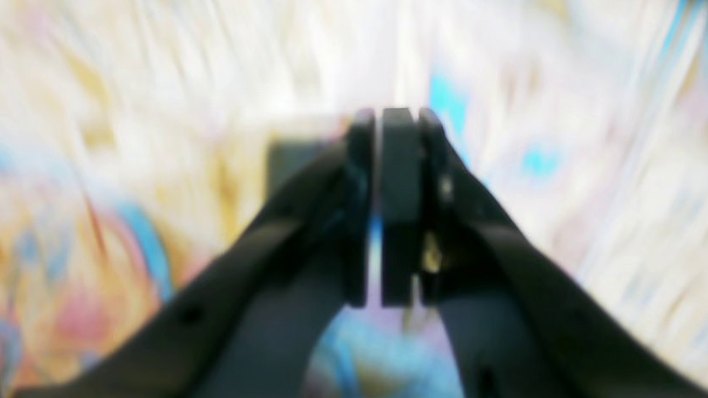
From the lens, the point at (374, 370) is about 0.136m away.
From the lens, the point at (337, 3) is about 0.129m away.
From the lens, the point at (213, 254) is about 0.130m away.
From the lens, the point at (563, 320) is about 0.063m away.
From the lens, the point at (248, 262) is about 0.074m away.
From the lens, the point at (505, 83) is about 0.135m away.
